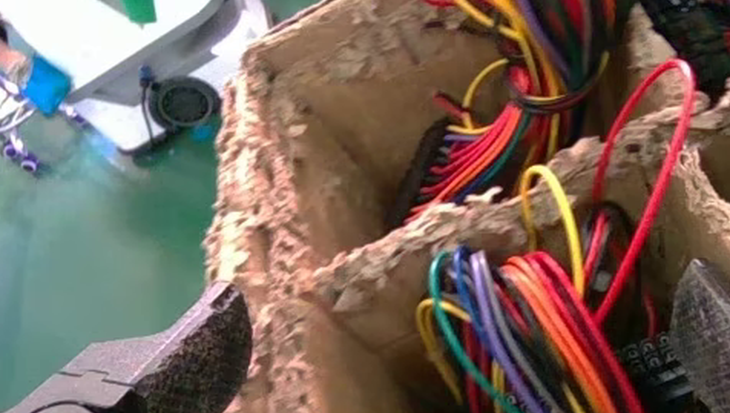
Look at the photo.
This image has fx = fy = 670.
Query: Is the point at <250, 158> farther from the camera than the point at <123, 197>? Return JSON.
Result: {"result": false}
Query: distance camera the point at <273, 283>
Report lengths in centimetres. Return JSON.
Result: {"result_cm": 17.3}
Query: What depth does the camera see the point at <109, 235> at? Report lengths in centimetres. Return JSON.
Result: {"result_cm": 184.2}
Query: Camera-to-point at <290, 292> range? Report lengths in centimetres. Return JSON.
Result: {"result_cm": 17.3}
Query: How far into the scene is the point at <523, 5>, counting from the camera? Report lengths in centimetres. Return JSON.
Result: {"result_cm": 15.8}
